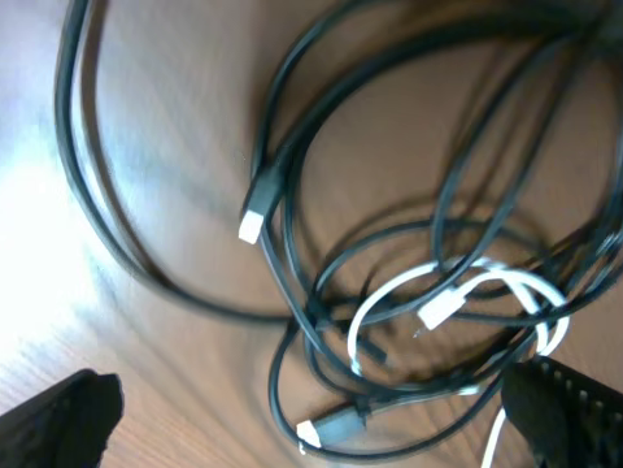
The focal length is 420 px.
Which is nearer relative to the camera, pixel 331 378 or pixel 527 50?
pixel 527 50

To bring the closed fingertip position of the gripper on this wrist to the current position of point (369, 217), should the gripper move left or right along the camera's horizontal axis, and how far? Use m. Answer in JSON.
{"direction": "right", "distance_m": 0.026}

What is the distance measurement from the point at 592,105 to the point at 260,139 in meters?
0.137

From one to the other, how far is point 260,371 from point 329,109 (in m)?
0.132

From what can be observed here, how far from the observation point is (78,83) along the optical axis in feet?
0.451

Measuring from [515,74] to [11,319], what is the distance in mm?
227

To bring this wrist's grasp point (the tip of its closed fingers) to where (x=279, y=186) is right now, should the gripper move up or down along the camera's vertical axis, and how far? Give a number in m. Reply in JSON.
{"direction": "up", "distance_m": 0.052}

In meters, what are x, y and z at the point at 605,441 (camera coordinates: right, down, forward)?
(0.049, 0.035, 0.070)

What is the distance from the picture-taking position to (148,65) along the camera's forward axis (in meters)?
0.139

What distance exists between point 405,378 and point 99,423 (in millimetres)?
177

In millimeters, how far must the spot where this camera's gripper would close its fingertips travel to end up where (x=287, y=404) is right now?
146

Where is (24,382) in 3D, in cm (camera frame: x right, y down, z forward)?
(-13.3, 6.9, 19.1)

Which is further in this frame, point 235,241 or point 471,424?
point 471,424

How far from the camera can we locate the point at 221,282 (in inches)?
7.21

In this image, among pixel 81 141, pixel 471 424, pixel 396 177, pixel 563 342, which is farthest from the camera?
pixel 471 424

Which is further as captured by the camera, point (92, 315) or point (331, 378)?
point (331, 378)

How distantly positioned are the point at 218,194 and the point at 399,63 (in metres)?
0.083

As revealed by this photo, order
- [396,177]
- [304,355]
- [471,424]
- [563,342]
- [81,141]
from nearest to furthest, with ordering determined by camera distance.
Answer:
1. [81,141]
2. [396,177]
3. [304,355]
4. [563,342]
5. [471,424]

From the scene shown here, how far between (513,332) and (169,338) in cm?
18.0

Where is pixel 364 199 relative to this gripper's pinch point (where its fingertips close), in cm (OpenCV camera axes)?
(2.3, -4.8, 8.1)

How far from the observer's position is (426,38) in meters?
0.149

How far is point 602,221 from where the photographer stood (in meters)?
0.204

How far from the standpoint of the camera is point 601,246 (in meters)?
0.211

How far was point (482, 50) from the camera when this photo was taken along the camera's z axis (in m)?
0.155

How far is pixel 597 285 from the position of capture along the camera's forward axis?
22.2 cm

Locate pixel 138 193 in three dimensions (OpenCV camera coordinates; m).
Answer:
(-0.065, -0.015, 0.158)

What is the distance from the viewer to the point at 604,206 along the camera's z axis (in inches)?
7.86
